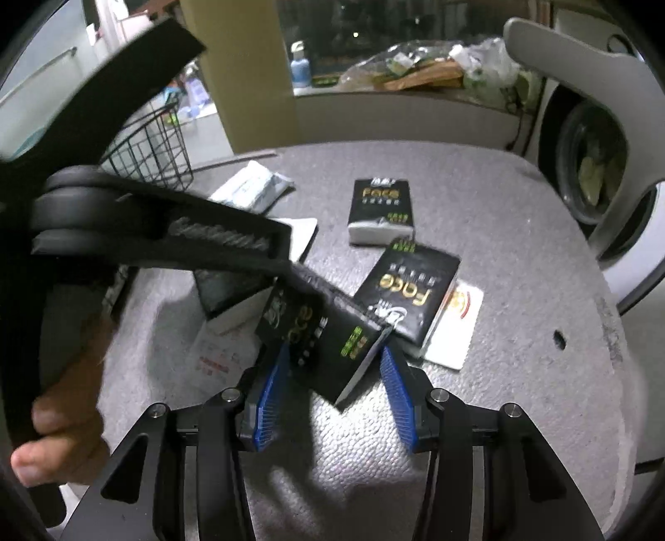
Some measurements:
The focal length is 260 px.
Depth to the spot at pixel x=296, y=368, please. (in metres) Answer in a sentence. Along the camera's viewing axis, the spot at pixel x=296, y=368 is 0.124 metres out.
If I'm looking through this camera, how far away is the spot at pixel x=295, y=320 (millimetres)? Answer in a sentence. The distance between the lens and the spot at pixel x=295, y=320 is 128 millimetres.
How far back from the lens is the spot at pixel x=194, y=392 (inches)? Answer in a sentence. Looking through the camera, the spot at pixel x=194, y=392 is about 5.8 inches away.
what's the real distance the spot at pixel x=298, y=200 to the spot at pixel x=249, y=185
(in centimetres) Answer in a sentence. The 3D distance between the spot at pixel x=298, y=200 and the spot at pixel x=249, y=185 comes to 5.2 centimetres.
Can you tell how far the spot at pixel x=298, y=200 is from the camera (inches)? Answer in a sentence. The estimated depth of the spot at pixel x=298, y=200 from the camera is 9.7 inches.
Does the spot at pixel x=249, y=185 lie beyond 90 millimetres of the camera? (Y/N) Y
